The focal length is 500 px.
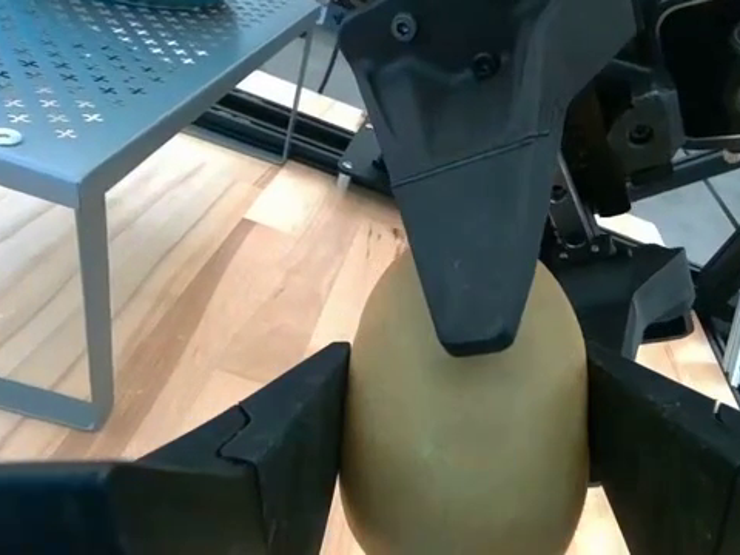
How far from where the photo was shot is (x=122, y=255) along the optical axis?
36.5 centimetres

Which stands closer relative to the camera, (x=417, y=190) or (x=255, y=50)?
(x=417, y=190)

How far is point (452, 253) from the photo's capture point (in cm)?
8.4

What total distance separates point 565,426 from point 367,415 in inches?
1.35

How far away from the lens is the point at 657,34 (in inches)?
5.21

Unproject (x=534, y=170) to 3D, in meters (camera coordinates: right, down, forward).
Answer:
(0.028, -0.018, 0.082)

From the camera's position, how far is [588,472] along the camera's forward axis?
0.090 m

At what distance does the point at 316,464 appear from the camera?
8.1 cm

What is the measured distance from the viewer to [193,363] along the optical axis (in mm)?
313

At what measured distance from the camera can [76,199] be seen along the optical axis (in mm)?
179

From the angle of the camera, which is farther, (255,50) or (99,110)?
(255,50)

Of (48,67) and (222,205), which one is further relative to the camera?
(222,205)

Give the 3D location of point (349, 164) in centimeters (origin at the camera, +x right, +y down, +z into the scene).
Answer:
(-1.9, -11.2, 50.0)

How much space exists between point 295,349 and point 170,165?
0.225 metres

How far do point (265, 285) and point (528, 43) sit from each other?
0.312 m

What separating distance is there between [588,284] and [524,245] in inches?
3.08

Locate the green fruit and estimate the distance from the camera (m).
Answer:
(461, 424), 0.081 m

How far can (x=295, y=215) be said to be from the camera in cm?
45.3
